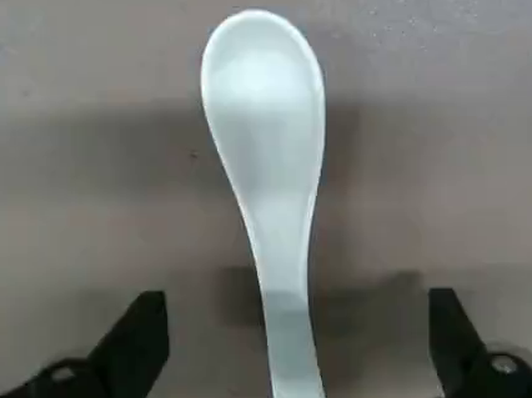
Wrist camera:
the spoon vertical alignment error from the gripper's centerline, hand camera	0.07 m up
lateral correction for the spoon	Left
